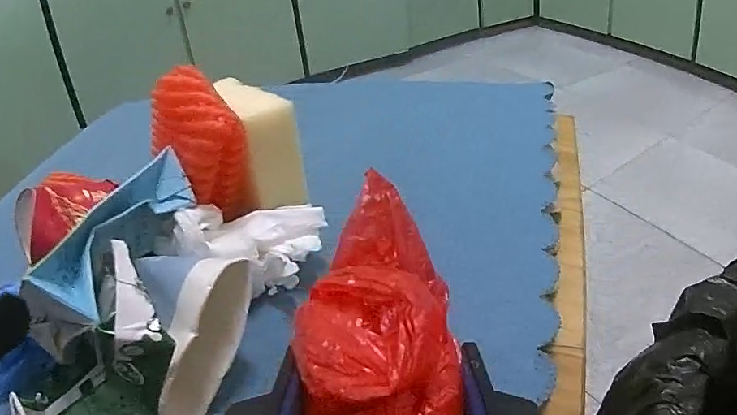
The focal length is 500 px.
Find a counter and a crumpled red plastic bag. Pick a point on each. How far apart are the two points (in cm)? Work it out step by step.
Counter: at (446, 162), depth: about 36.4 cm
Crumpled red plastic bag: at (376, 391), depth: about 9.3 cm
Difference in the image plane: about 9.4 cm
Depth difference = 36.4 - 9.3 = 27.1 cm
Distance = sqrt(difference in the image plane^2 + depth difference^2) = sqrt(9.4^2 + 27.1^2) = 28.7 cm
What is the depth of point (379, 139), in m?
0.408
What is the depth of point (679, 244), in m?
1.000
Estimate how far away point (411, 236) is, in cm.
13.5
